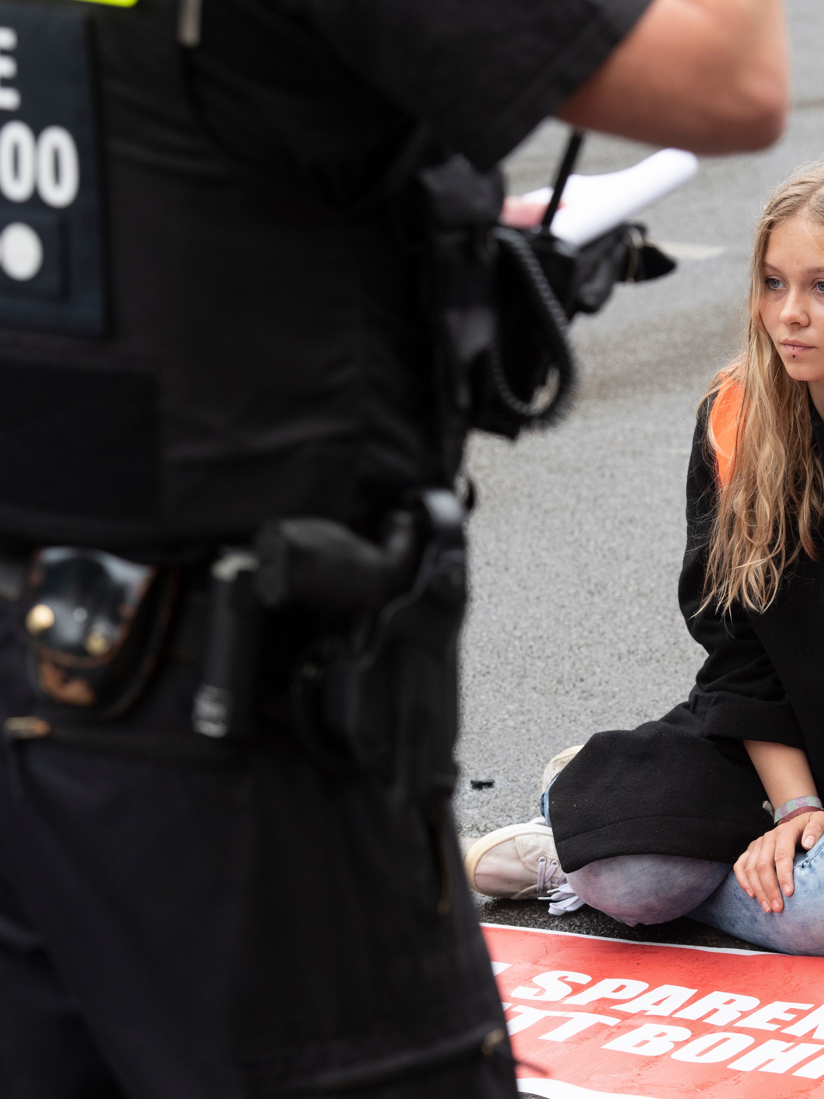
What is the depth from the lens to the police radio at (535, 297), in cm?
328.5
